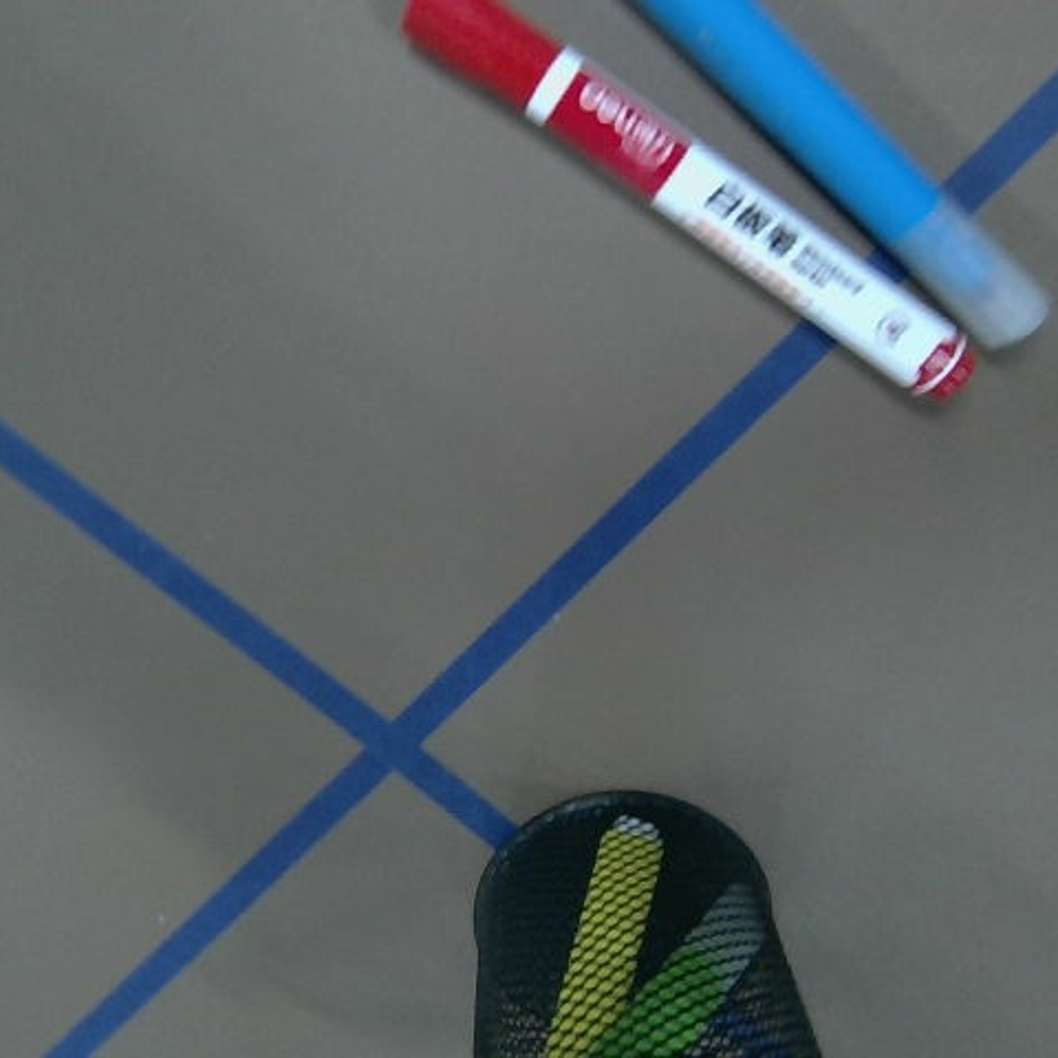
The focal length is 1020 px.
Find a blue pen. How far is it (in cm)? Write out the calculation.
Location: (730, 38)
Edges: (818, 180), (873, 123)
Span in the image = sqrt((873 - 818)^2 + (180 - 123)^2) = 79 px
Real span ≈ 1.6 cm
Depth = focal length * real span / span in the image = 1020 * 1.6 / 79 = 20.7 cm
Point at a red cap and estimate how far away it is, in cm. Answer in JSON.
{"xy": [477, 38], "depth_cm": 21.0}
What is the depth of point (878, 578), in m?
0.253
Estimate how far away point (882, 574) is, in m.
0.252
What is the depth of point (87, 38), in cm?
21.9
